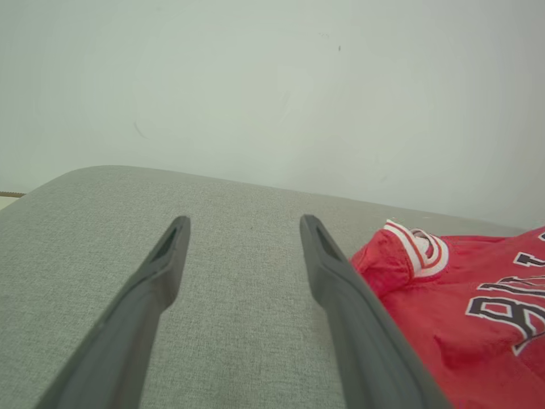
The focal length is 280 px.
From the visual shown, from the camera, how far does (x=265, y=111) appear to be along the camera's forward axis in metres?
0.573

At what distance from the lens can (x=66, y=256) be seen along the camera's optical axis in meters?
0.230

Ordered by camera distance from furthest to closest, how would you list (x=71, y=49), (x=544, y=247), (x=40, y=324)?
(x=71, y=49) → (x=544, y=247) → (x=40, y=324)

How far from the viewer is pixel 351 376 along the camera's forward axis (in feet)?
0.210

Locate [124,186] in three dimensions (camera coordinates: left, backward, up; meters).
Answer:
(0.211, -0.370, 0.027)

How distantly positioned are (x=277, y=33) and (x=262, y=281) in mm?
471

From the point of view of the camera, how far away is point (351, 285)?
77 millimetres

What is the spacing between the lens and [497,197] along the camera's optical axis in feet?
2.247

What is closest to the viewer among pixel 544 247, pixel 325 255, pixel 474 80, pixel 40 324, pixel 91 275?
pixel 325 255

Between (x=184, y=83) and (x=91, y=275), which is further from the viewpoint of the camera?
(x=184, y=83)

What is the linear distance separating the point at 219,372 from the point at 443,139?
0.645 m

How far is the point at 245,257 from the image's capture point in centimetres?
27.2

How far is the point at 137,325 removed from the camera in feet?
0.203

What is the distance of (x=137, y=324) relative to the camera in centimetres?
6.2

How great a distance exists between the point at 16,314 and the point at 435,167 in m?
0.739

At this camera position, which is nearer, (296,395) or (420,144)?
(296,395)

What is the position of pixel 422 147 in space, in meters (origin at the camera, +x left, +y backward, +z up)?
(-0.316, -0.626, 0.121)

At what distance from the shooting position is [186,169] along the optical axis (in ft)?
1.995

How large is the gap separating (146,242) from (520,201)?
0.829m

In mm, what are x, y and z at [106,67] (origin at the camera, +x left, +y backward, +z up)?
(331, -516, 274)

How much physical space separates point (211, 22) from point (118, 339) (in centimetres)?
58.3

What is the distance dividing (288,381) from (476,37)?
670 millimetres

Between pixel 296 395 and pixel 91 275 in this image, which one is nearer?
pixel 296 395
